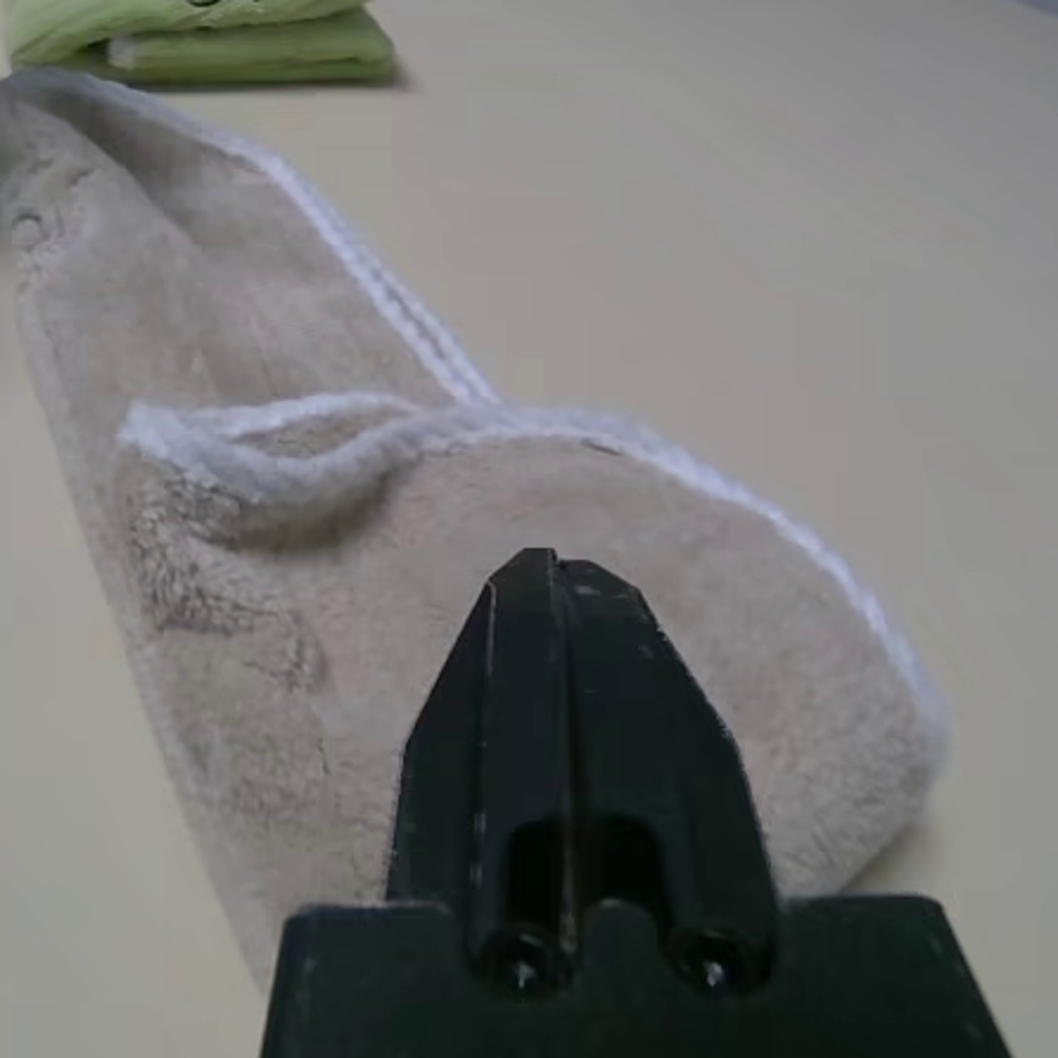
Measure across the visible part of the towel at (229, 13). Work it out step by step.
Physical size: about 15.7 cm
Edges: (5, 13), (366, 13)
Size in pixels = 366 - 5 = 361 px
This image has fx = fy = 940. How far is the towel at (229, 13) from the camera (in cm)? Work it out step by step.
Depth = focal length * physical size / size in pixels = 940 * 15.7 / 361 = 40.9 cm
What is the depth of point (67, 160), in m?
0.293
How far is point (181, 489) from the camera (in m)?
0.180
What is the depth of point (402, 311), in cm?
27.9
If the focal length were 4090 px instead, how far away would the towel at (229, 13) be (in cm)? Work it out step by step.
Depth = focal length * physical size / size in pixels = 4090 * 15.7 / 361 = 177.9 cm
